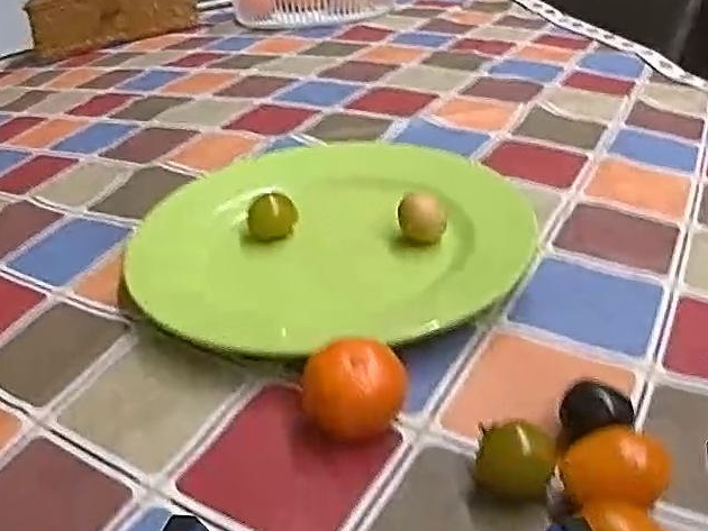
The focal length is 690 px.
Q: Confirm or deny: the orange at (356, 384) is wider than 0.02 meters. (yes/no)
A: yes
Q: I'd like the distance from the camera to the wicker box at (132, 3). Report lengths in m.
A: Looks like 0.878 meters.
Q: Order the orange at (356, 384) and the green plate at (343, 273) by distance to the camera: which is closest?
A: Closer: the orange
